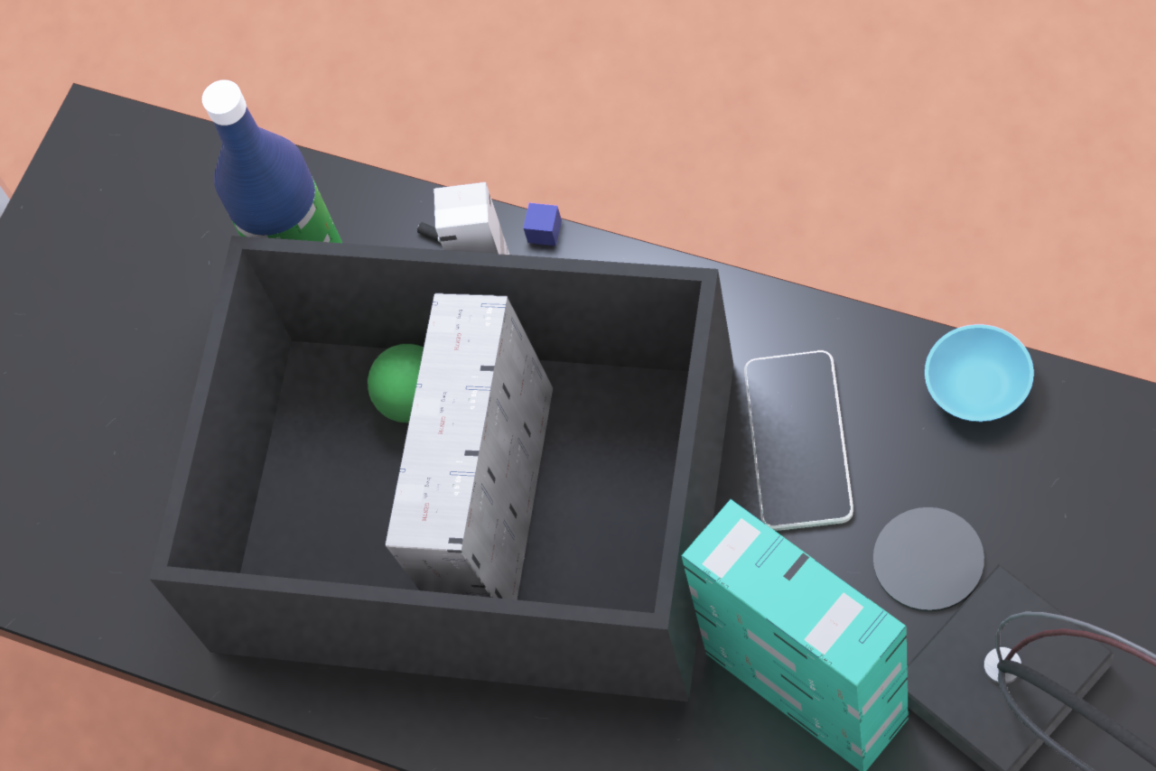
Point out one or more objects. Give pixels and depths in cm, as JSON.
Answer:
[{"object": "block", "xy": [542, 224], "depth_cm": 203.1}, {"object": "box", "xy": [470, 451], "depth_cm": 178.2}]

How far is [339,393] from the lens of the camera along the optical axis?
79.18 inches

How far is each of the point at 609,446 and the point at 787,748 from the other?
0.987 feet

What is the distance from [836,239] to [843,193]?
66mm

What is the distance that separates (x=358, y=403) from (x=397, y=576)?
0.166 meters

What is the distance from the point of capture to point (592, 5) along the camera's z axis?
120.63 inches

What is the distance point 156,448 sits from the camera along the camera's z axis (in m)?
2.015

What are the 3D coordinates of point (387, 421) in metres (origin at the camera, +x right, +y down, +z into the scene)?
(-0.163, 0.031, 1.993)

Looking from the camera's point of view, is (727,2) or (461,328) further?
(727,2)

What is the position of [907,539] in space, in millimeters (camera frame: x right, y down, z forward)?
(266, 125, 1883)

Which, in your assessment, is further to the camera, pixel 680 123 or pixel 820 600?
pixel 680 123

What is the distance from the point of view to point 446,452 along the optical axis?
1786 millimetres

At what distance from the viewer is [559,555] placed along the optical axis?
1.918 m

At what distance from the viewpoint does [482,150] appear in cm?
298.9

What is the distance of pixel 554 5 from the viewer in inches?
120.95

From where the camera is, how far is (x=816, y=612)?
64.67 inches

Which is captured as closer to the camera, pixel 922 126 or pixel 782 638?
pixel 782 638

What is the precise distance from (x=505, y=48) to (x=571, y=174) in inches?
8.58
